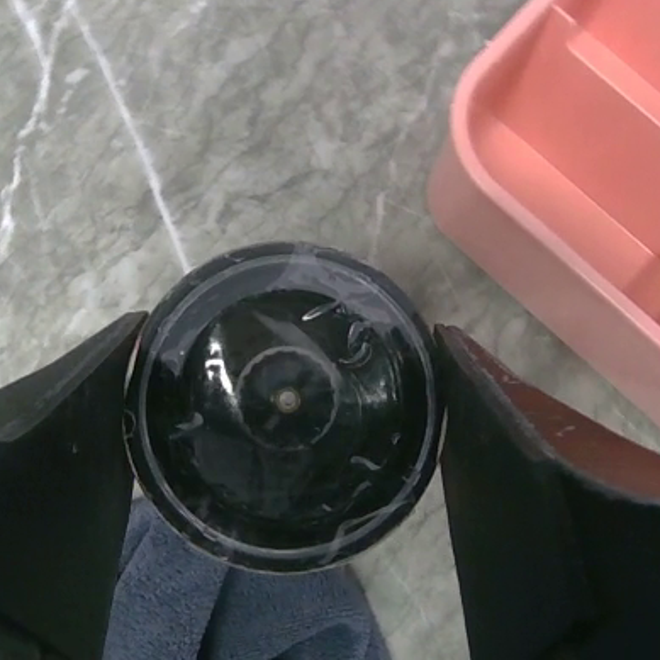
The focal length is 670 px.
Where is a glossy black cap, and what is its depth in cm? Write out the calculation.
Pixel: (285, 404)
Edges: (284, 245), (284, 570)
Size in pixels = 570 - 245 = 325 px
Actual size: about 6.1 cm
Depth = focal length * actual size / size in pixels = 670 * 6.1 / 325 = 12.6 cm
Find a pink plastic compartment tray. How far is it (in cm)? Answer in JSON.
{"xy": [652, 163], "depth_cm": 22.7}
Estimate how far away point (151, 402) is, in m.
0.12
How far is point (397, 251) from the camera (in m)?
0.27
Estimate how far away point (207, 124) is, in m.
0.27
